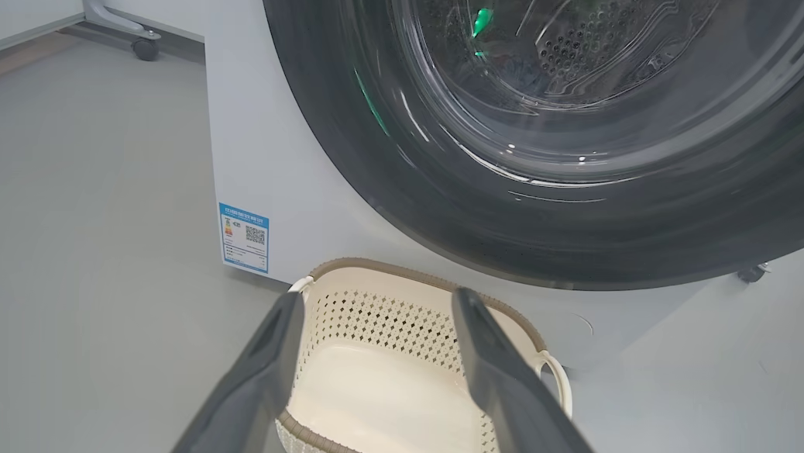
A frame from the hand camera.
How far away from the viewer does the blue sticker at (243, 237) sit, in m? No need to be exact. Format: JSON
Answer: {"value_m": 0.46}
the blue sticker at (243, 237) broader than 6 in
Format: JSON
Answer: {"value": false}
